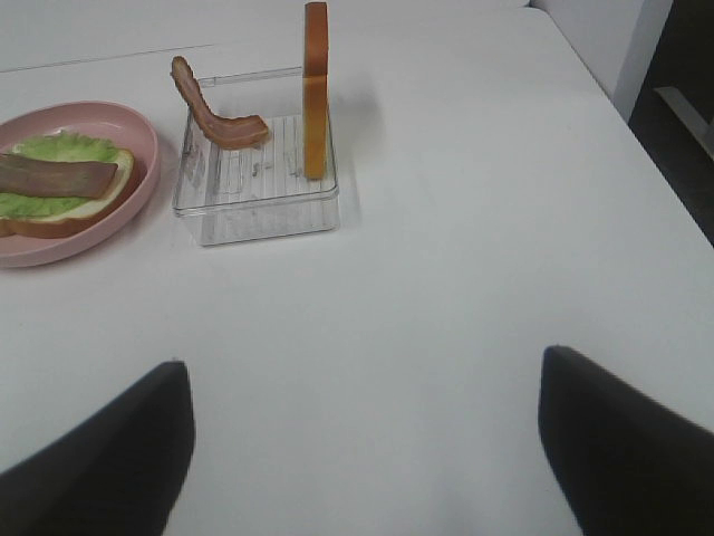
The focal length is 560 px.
Prompt: For alignment with the bread slice located at column 65, row 223, what lateral step should the arm take, in centimeters? No need to be exact.
Response: Left 24 centimetres

Prompt: Estimate how much forward motion is left before the fingertips draw level with the bread slice located at column 65, row 223. In centimeters, please. No need to be exact.
Response: About 36 centimetres

